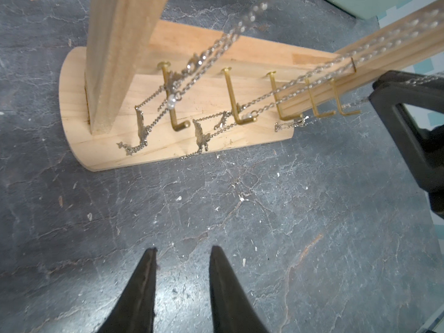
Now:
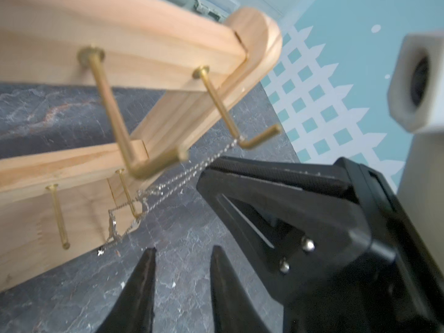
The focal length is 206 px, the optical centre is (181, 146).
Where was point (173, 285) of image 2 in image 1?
[306, 188]
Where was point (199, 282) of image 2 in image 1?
[322, 194]
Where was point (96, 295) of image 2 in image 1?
[265, 174]
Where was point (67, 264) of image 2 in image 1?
[249, 147]
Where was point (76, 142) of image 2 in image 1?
hidden
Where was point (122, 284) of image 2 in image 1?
[278, 174]
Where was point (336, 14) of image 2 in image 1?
out of view
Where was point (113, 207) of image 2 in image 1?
[278, 116]
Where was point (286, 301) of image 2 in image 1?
out of view
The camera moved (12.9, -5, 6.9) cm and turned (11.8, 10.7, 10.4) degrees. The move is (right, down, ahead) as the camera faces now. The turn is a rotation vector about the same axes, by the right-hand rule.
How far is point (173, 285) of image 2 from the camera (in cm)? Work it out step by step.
In image 1: (306, 188)
Lens distortion: small, but non-square pixels can throw off triangulation
Depth by eye ≈ 20.8 cm
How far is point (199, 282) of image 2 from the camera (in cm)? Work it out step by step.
In image 1: (322, 194)
Lens distortion: small, but non-square pixels can throw off triangulation
Depth by eye ≈ 22.5 cm
